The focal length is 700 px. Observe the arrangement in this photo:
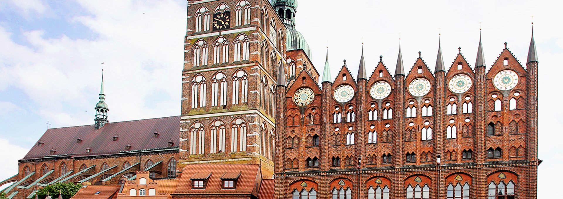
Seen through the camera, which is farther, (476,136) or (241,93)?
(241,93)

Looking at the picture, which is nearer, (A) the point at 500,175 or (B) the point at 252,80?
(A) the point at 500,175

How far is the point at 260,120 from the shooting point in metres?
65.7

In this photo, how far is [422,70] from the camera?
50531 mm

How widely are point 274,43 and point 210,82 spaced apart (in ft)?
29.6

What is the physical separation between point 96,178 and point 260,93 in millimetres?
24657

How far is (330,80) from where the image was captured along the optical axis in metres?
53.4

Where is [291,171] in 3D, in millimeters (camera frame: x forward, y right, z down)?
(52219, 778, 5344)

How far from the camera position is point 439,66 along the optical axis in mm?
49719

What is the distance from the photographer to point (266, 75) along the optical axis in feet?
225

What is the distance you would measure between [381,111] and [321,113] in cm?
461

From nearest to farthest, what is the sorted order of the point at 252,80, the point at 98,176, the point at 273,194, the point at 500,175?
1. the point at 500,175
2. the point at 273,194
3. the point at 252,80
4. the point at 98,176

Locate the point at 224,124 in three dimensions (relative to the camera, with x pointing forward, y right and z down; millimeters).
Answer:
(65562, -5321, 2365)

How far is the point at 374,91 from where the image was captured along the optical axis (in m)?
51.5

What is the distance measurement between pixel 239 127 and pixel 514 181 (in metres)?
27.4

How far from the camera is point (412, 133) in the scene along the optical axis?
49.5 metres

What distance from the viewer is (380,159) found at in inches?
1962

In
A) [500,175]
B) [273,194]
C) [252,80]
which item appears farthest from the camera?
[252,80]

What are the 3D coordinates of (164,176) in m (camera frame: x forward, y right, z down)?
(76.69, -12.88, 8.43)

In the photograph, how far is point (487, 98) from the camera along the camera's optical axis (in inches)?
1886

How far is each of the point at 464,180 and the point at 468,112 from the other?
473 cm

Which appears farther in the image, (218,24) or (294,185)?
(218,24)

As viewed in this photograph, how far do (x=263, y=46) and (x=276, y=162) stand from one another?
18.3 m
